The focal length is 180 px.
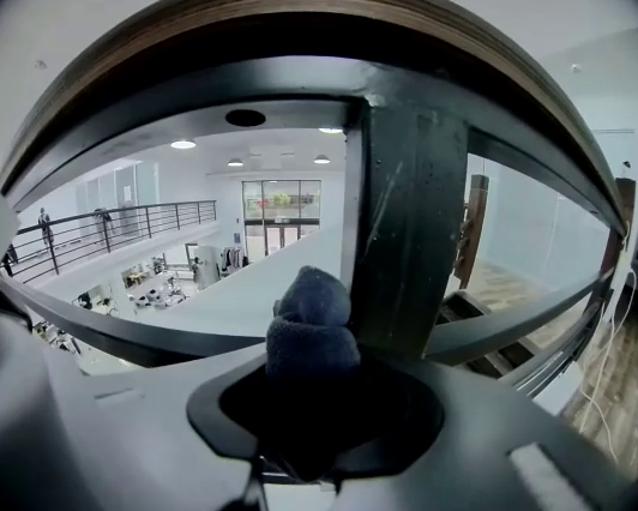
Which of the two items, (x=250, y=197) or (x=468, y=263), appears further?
(x=250, y=197)

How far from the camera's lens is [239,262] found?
7.647 m

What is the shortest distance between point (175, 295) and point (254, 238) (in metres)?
4.113

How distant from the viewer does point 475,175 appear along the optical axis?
4.633ft

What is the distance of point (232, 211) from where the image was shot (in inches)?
290.37

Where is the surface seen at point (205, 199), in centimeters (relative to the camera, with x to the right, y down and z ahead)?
(-470.5, -230.5, 664.1)

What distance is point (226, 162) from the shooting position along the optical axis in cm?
635.2

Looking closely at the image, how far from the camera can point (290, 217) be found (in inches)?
309.16

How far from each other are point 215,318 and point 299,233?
649.5 cm

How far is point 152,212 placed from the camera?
150.92 inches

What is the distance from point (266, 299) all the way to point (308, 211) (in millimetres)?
6500

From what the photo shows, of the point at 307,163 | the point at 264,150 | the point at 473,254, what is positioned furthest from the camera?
the point at 307,163

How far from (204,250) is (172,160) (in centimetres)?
433.8

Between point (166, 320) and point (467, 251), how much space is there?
364.6 centimetres

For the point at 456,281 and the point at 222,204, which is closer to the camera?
the point at 456,281

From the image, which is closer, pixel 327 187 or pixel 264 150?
pixel 264 150

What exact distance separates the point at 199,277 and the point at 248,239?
2759 millimetres

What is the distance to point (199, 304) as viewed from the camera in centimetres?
177.9

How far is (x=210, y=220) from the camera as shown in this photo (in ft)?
22.924

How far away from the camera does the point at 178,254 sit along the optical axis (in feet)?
25.764

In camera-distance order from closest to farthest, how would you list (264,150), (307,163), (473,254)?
(473,254) → (264,150) → (307,163)

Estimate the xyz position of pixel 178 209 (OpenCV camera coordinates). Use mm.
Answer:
(-4548, -1478, 4904)

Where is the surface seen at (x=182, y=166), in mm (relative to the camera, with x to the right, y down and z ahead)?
(-4477, -2923, 4777)
